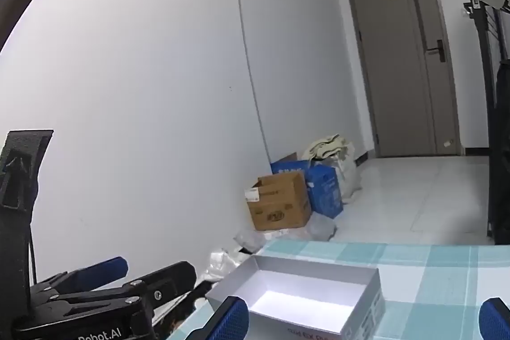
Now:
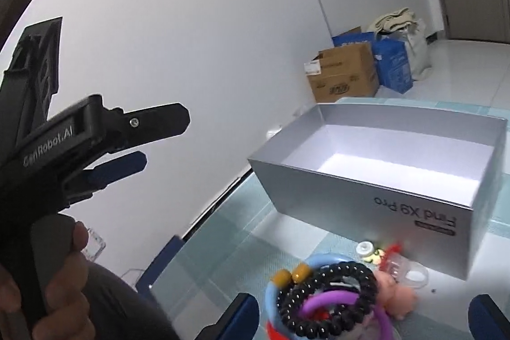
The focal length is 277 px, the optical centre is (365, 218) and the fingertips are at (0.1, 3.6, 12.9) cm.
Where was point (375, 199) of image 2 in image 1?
[288, 329]
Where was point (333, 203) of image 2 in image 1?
[264, 331]
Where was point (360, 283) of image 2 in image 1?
out of view
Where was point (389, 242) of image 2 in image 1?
out of view
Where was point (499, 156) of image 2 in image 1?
[372, 294]
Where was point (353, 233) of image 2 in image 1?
out of view
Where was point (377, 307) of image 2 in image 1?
out of view
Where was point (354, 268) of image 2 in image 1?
out of view
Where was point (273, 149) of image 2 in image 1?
[223, 288]
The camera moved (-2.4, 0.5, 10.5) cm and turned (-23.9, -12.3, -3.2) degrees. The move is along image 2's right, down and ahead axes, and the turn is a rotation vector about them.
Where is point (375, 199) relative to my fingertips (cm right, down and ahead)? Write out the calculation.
Same point in image 1: (288, 329)
Lens distortion: too large to triangulate
Estimated depth ≈ 15.7 cm
Right of the camera = (x - centre x) · depth / focal length = (375 - 365) · 15.7 / 277 = 0.6 cm
Down from the camera = (y - centre y) · depth / focal length = (199 - 218) · 15.7 / 277 = -1.1 cm
From the fingertips = (right, down, depth) - fingertips = (0.6, -1.1, 15.7) - (0.1, 3.6, 12.9) = (0.5, -4.7, 2.8) cm
Between the fingers? no
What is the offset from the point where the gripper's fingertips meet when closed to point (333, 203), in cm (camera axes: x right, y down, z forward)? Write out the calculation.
Same point in image 1: (264, 331)
Lens distortion: too large to triangulate
Estimated depth ≈ 18.6 cm
Right of the camera = (x - centre x) · depth / focal length = (333 - 365) · 18.6 / 277 = -2.1 cm
Down from the camera = (y - centre y) · depth / focal length = (203 - 218) · 18.6 / 277 = -1.0 cm
From the fingertips = (right, down, depth) - fingertips = (-2.1, -1.0, 18.6) - (0.1, 3.6, 12.9) = (-2.2, -4.6, 5.7) cm
Between the fingers? no
